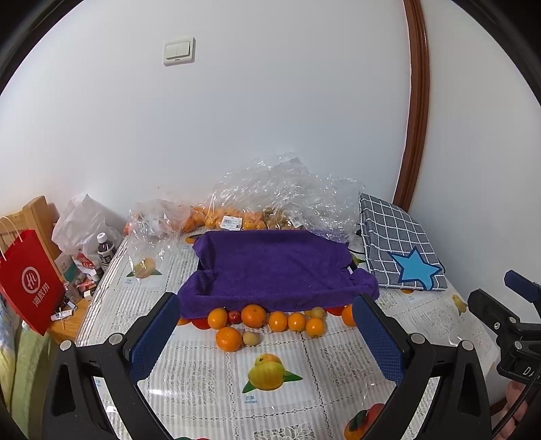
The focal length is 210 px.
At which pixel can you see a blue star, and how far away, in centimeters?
(416, 269), 42.2 centimeters

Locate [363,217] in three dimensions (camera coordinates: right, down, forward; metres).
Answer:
(0.281, -0.050, 0.557)

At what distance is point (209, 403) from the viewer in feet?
0.675

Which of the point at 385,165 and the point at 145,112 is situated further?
the point at 385,165

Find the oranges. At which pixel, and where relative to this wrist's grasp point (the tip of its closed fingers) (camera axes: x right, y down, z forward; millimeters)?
(254, 315), offset (-20, 95, 186)

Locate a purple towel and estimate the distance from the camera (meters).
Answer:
(271, 267), 0.449 meters

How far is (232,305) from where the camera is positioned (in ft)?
1.103

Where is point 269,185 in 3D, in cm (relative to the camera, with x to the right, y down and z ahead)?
(0.8, -14.0, 58.7)

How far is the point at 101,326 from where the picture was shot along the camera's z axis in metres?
0.271

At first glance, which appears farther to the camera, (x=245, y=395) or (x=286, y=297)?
(x=286, y=297)

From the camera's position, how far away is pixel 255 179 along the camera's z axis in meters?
0.580

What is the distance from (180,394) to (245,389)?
95 millimetres

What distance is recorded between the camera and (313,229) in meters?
0.519

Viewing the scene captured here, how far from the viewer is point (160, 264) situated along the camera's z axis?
43.5 centimetres

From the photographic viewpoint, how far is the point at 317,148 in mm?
598

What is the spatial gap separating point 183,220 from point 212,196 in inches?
4.29

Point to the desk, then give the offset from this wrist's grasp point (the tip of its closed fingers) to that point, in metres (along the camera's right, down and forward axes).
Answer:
[210,366], offset (-0.084, 0.161, 0.127)

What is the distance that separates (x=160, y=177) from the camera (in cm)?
57.0

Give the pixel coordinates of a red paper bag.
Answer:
(29,288)

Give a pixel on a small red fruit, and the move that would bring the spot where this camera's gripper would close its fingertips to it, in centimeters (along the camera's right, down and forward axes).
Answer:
(233,316), offset (-5.5, 10.1, 19.4)

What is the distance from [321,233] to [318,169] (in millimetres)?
242

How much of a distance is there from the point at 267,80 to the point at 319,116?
0.618ft

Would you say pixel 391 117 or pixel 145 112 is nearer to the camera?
pixel 145 112
